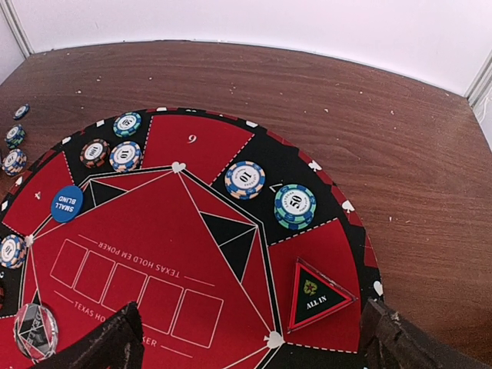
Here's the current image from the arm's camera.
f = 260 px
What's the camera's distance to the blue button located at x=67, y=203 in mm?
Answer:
About 251mm.
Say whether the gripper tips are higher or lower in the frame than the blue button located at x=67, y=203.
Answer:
Lower.
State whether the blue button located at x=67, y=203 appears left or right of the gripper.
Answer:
Left.
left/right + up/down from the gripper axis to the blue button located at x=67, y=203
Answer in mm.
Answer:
Left by 214mm / down by 36mm.
